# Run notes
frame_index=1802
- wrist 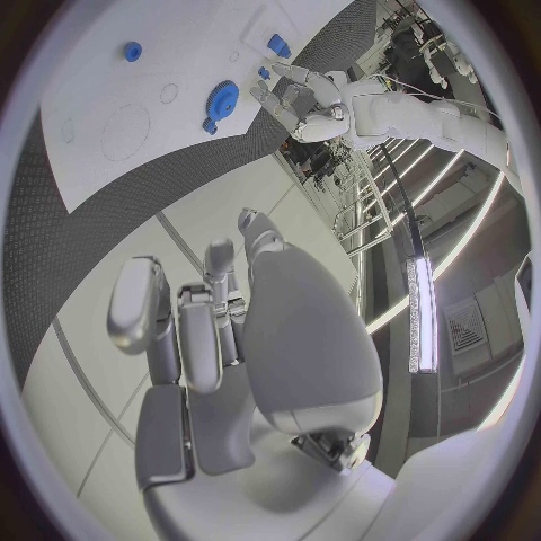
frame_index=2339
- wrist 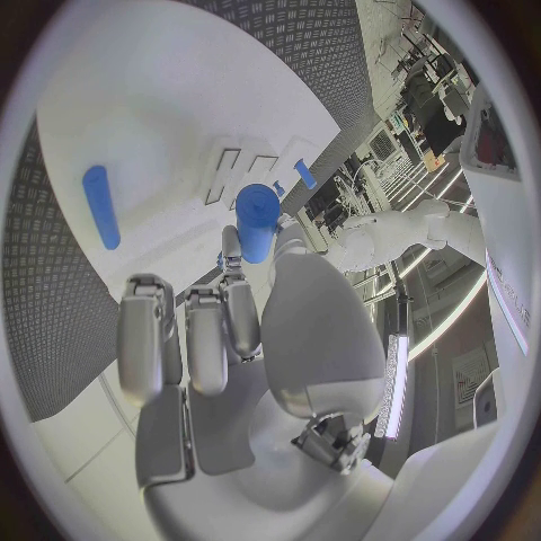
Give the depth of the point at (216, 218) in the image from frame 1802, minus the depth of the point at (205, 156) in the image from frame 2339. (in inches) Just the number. 35.4
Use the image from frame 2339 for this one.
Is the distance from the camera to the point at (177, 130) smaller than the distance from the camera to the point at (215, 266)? yes
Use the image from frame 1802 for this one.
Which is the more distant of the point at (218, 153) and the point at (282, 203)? point at (282, 203)
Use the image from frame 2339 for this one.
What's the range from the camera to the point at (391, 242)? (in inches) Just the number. 12.2
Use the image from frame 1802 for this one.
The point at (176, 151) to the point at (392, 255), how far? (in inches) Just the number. 110.4
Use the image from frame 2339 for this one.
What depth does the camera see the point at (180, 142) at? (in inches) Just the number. 3.1
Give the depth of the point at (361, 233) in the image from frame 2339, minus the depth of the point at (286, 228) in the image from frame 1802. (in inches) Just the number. -30.3
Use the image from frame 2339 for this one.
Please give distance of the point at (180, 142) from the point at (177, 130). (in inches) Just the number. 0.4
